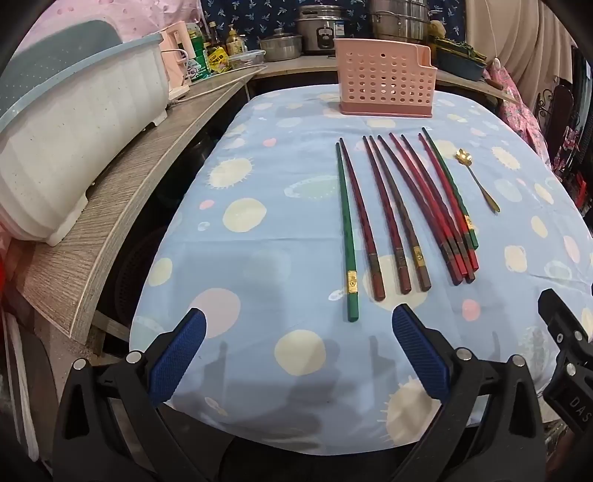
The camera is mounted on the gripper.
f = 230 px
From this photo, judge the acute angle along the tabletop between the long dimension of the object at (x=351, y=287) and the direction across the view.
87 deg
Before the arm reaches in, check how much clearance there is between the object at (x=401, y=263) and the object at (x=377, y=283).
1.2 centimeters
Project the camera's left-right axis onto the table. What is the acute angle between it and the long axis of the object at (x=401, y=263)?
87 deg
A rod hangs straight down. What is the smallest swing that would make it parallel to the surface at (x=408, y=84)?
0 deg
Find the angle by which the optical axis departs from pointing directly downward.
38 deg
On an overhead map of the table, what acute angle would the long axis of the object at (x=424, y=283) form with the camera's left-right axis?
80 deg
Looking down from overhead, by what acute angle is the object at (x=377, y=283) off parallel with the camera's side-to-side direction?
85 deg
